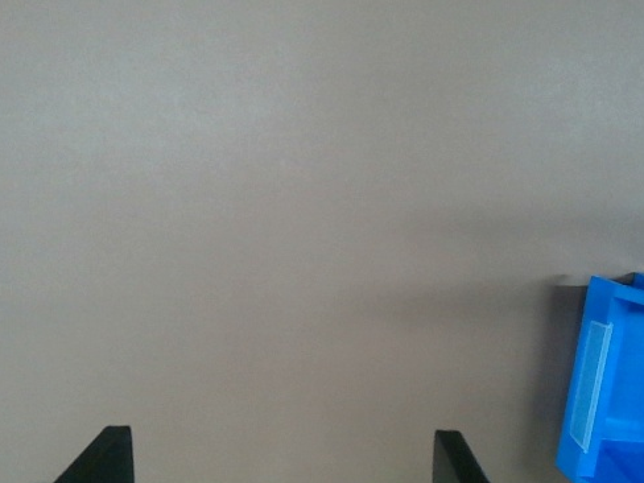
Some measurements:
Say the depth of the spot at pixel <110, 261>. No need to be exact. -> ~63 centimeters.
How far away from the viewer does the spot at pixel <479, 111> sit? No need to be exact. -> ~58 centimeters.
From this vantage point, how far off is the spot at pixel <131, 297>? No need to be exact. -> ~64 centimeters.
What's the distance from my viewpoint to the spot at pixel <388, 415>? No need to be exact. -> ~64 centimeters.
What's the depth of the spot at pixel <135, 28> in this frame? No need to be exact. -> ~59 centimeters.
